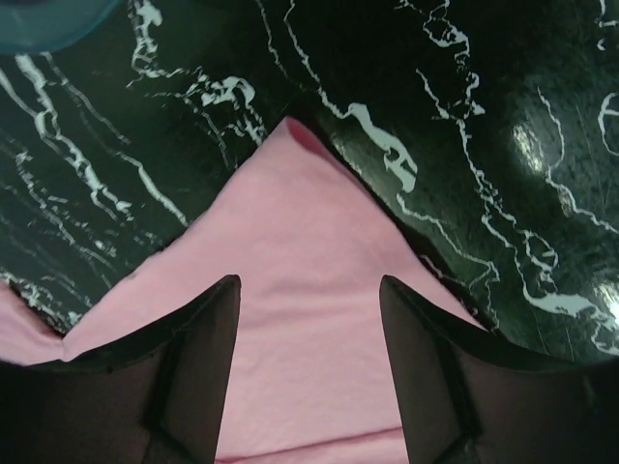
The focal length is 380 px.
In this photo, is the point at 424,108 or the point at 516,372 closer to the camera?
the point at 516,372

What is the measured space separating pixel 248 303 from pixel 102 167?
136 mm

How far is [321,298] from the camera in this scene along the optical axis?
0.833 ft

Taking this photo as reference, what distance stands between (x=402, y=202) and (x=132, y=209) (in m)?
0.186

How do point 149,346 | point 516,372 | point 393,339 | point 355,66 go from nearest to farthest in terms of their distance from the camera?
point 516,372 < point 149,346 < point 393,339 < point 355,66

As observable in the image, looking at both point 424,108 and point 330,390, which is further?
point 330,390

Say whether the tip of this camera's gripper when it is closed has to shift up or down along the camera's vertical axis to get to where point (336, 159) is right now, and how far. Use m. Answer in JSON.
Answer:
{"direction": "up", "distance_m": 0.059}

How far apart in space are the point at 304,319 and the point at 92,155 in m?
0.181

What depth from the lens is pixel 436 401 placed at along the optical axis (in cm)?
8.3

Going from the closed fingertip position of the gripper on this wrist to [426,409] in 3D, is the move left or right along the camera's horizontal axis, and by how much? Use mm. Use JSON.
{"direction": "right", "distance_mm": 29}

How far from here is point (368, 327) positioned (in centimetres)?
25.6

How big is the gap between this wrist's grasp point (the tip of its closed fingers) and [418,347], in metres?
0.061

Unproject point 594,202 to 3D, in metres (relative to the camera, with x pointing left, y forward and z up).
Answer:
(-0.127, 0.169, 0.015)

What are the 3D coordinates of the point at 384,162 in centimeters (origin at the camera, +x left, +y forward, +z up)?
(-3.5, 18.9, 3.7)

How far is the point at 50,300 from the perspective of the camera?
378mm

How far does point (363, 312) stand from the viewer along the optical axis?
0.821 feet

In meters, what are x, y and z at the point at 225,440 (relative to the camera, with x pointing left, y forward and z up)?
(0.101, 0.432, -0.235)

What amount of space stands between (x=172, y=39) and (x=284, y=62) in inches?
2.36

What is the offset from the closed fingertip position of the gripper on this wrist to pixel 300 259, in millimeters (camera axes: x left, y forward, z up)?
(7, 92, 5)

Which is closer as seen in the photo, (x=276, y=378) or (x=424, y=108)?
(x=424, y=108)

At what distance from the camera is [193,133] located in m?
0.214

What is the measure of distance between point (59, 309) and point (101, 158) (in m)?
0.221

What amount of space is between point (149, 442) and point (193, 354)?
0.082 ft

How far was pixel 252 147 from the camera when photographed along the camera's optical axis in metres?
0.208

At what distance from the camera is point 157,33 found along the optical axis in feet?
0.615

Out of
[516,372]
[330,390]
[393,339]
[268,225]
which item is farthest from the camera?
[330,390]

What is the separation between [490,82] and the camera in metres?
0.155
